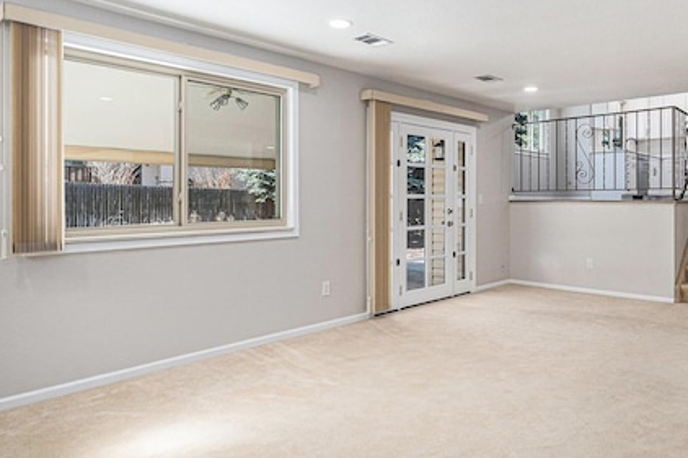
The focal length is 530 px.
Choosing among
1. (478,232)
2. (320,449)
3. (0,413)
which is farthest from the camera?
(478,232)

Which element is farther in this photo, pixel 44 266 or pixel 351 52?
pixel 351 52

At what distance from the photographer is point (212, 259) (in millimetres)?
4279

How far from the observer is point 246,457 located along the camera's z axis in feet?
8.76

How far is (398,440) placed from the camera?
108 inches

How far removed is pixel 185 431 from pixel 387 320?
8.79 feet

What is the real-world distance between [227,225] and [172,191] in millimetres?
519

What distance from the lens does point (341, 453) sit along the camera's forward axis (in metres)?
2.64

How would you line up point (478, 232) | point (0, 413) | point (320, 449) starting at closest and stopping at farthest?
point (320, 449) → point (0, 413) → point (478, 232)

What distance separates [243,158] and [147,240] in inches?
42.1

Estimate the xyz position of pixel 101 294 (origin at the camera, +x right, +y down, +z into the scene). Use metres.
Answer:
(-1.57, 0.42, 3.73)

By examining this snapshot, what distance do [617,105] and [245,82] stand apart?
8264 millimetres

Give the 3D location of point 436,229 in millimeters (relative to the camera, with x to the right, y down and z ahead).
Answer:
(1109, -5, 6182)

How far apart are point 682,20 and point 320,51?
2.83 metres

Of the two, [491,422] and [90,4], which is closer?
[491,422]

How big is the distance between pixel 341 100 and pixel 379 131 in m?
0.51

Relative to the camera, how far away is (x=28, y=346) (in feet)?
11.4

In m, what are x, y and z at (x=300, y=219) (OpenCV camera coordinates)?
(-0.37, -0.10, 4.84)

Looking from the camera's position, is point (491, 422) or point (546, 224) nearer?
point (491, 422)

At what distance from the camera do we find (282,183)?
4.80m

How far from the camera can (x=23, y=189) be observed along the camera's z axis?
11.0ft

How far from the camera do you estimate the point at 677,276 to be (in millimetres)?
5877

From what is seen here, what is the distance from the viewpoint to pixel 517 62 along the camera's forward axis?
470 cm
